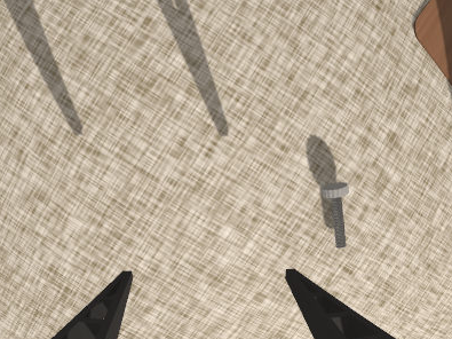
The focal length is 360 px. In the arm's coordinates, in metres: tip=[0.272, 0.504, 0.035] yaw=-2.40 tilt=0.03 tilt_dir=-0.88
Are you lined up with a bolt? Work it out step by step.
Bolt: at (336, 211)
Spot straight below the gripper: (206, 249)
Gap right in the image ~ 0.068 m
Gap up in the image ~ 0.022 m
Image right, in the arm's axes = (cos(yaw), sin(yaw)) = (cos(-2.40), sin(-2.40)) = (-0.737, -0.675)
Image up, in the arm's axes = (-sin(yaw), cos(yaw)) = (0.675, -0.737)
Move = gap right * image right + gap up * image up = 0.068 * (-0.737, -0.675) + 0.022 * (0.675, -0.737) = (-0.035, -0.062) m
Target = tip + move = (0.272, 0.504) + (-0.035, -0.062) = (0.237, 0.442) m
Length of the move = sqrt((-0.035)**2 + (-0.062)**2) = 0.071 m
Lined up (within 0.02 m)? 0.071 >= 0.02, so no
